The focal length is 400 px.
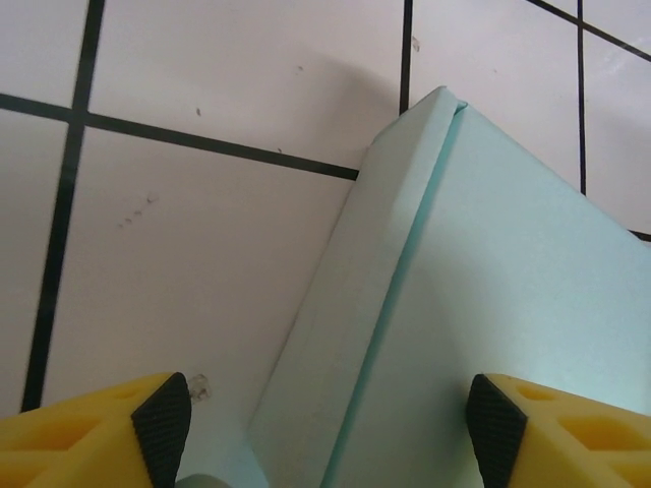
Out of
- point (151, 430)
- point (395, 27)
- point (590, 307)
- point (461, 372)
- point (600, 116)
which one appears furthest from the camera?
point (600, 116)

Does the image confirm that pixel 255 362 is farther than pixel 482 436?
Yes

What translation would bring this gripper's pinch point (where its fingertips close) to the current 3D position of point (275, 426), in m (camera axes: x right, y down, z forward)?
(-0.013, 0.011, 0.006)

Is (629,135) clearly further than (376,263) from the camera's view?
Yes

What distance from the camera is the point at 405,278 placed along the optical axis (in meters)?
0.093

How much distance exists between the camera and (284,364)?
4.48 inches

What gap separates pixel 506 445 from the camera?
3.00 inches

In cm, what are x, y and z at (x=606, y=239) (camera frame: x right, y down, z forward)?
(8.8, -0.2, 12.3)

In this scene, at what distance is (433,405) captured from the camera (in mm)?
93

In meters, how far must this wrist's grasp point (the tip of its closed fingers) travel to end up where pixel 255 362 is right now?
0.031

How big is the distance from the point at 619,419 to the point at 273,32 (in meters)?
0.133

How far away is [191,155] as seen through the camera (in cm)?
11.5

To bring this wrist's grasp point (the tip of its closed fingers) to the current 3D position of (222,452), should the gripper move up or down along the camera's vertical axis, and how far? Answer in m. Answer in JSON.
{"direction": "down", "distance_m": 0.023}

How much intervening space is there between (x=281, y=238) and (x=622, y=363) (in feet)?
0.363

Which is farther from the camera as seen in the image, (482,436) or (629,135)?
(629,135)

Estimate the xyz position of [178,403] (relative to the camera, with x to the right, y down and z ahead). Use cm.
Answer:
(-3.2, 3.5, 8.9)

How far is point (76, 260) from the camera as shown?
0.331 feet

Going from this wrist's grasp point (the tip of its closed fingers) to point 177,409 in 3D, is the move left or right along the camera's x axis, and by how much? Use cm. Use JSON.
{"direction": "left", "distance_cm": 3.4}

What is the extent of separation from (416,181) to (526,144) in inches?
3.97

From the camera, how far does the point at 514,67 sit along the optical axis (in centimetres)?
17.2

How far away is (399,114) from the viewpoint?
14.6 cm

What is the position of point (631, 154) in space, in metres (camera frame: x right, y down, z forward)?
(0.156, -0.047, 0.202)

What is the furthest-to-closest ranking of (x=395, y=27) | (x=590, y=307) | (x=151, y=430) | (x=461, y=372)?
(x=395, y=27) → (x=590, y=307) → (x=461, y=372) → (x=151, y=430)

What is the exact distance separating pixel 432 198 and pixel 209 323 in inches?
2.71

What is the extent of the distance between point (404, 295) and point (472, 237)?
0.025 m

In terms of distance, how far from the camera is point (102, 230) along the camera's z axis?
0.340 ft

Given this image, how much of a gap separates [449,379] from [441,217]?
0.128ft
